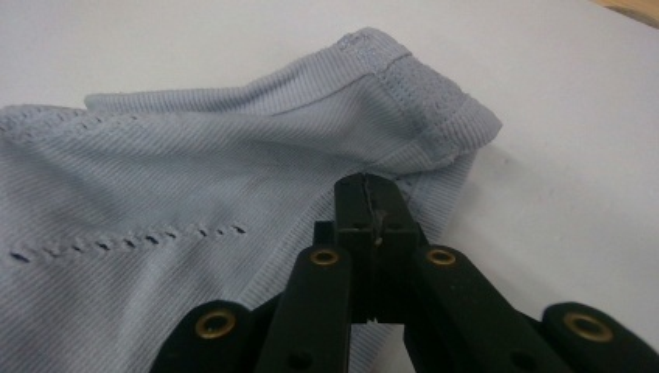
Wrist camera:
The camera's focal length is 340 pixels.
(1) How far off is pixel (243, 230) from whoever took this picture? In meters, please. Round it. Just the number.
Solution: 0.10
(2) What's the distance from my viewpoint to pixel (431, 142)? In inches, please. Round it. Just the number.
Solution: 4
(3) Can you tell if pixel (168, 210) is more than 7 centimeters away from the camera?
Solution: yep
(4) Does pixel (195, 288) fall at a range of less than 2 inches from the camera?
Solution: nope
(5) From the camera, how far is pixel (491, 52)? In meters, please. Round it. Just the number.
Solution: 0.15
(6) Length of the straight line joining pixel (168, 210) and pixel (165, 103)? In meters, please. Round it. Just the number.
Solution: 0.04
